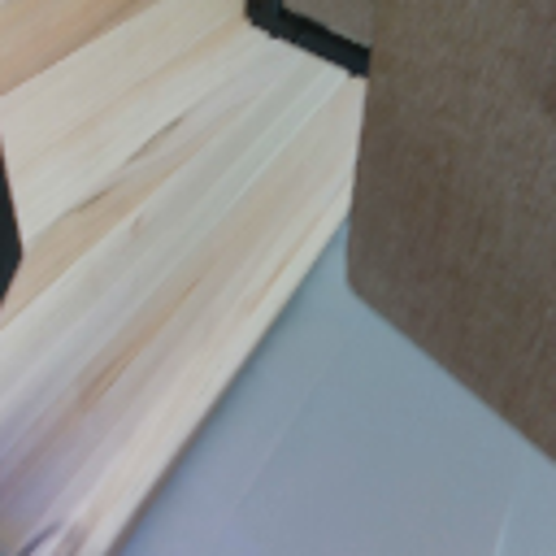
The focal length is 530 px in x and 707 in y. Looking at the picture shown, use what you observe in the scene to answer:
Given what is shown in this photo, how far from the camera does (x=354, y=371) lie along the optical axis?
676 mm

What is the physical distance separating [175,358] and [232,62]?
8.65 inches

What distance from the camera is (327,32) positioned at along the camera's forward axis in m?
0.449

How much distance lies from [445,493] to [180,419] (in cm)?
29.4

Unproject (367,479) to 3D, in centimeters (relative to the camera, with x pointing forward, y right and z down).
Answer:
(59.3, 9.7, 16.8)

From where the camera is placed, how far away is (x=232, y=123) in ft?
1.664

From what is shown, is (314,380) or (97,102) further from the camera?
(314,380)

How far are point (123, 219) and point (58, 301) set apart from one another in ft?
0.224

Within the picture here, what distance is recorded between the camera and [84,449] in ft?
1.493

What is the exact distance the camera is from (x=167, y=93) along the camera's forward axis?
42.2cm

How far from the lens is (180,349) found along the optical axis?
0.536m

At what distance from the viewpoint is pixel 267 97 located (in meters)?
0.547

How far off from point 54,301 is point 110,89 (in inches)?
4.69

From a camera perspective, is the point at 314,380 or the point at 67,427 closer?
the point at 67,427

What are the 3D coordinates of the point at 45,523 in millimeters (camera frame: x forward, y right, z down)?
(439, -189, 150)

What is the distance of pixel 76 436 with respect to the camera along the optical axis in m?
0.441

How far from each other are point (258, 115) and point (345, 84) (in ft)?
0.647

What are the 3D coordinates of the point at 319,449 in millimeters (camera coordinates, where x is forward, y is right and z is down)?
(608, 46, 146)

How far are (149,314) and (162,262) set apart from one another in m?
0.037

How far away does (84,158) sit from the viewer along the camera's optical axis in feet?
1.218

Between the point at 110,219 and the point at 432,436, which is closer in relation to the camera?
the point at 110,219
